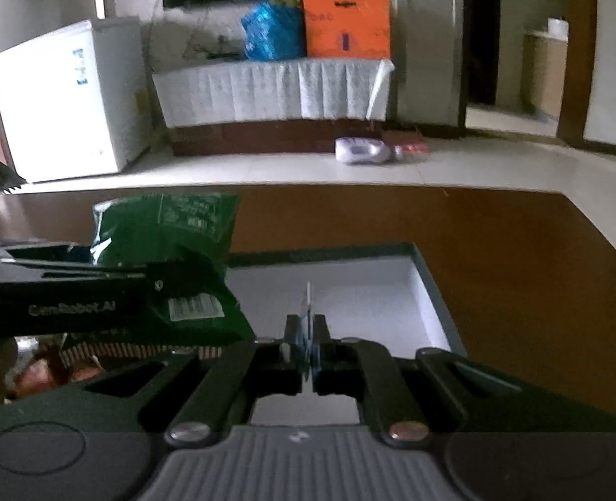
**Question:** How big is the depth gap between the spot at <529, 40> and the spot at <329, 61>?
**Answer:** 1.24m

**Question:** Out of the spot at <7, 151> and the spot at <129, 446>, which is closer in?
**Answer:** the spot at <129, 446>

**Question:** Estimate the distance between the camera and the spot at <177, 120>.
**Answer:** 2.07m

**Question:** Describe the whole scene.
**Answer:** A black gripper reaches over a brown table, with a pale, dark-rimmed tray in front of it and a green package to the left. Behind the table is a room with a pale floor, a white box-shaped appliance, and a cloth-covered stand holding a blue bag and an orange item. A doorway opens on the right.

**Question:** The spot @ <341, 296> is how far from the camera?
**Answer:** 0.36m

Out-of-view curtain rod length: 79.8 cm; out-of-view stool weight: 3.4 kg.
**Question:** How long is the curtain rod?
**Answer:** The curtain rod is 79.8 cm long.

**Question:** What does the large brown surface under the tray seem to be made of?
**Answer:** It seems to be made of dark, smooth wood.

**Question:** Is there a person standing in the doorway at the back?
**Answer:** No, nobody is there.

